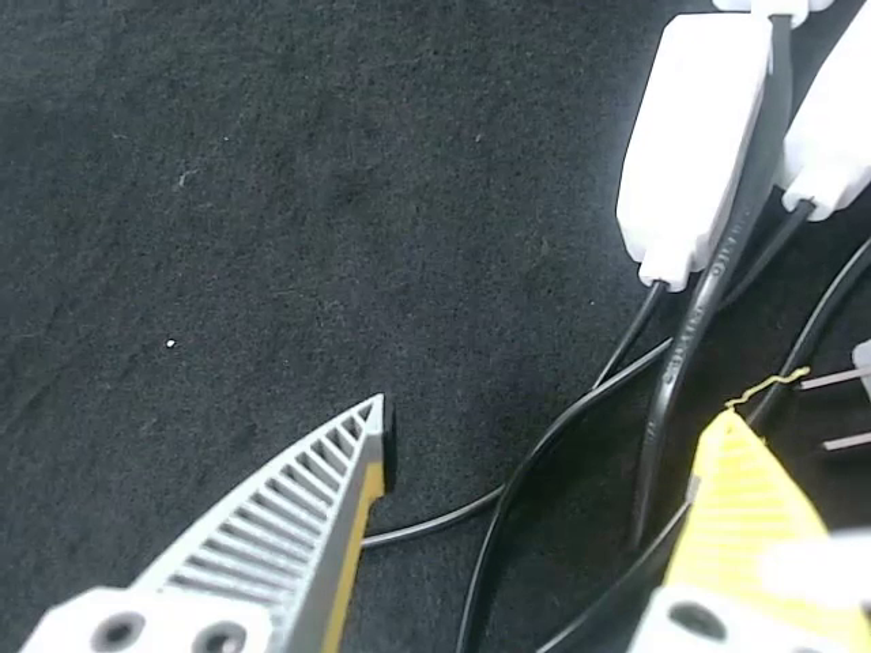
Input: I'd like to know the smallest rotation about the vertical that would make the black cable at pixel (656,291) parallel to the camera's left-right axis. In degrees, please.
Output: 57
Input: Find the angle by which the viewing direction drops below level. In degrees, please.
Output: 72
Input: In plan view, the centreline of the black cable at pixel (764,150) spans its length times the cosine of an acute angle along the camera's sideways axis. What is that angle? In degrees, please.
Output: 69
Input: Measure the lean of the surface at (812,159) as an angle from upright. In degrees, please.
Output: 38
